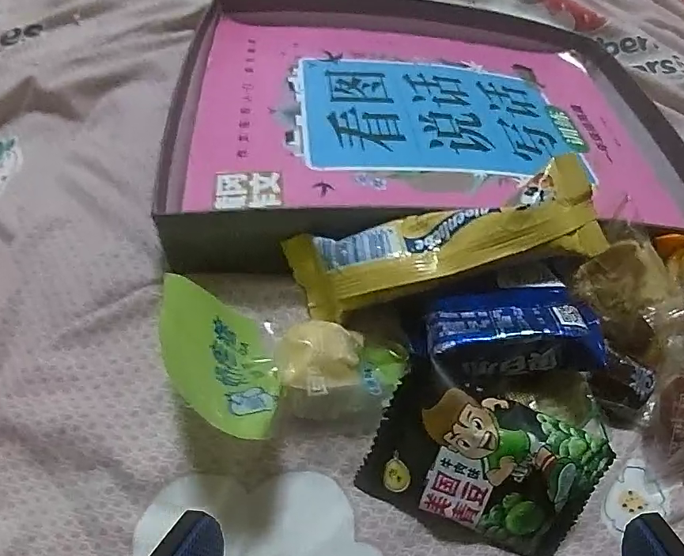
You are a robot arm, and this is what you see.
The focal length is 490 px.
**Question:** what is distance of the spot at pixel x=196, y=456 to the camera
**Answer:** About 0.147 metres.

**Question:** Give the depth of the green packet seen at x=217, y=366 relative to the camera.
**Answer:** It's about 0.143 metres away.

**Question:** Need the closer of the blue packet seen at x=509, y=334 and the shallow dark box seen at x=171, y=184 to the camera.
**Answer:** The blue packet, it seems.

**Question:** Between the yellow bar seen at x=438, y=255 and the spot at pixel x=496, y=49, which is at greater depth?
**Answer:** My answer is the spot at pixel x=496, y=49.

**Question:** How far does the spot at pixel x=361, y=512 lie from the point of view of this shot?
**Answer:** I'd say 0.143 metres.

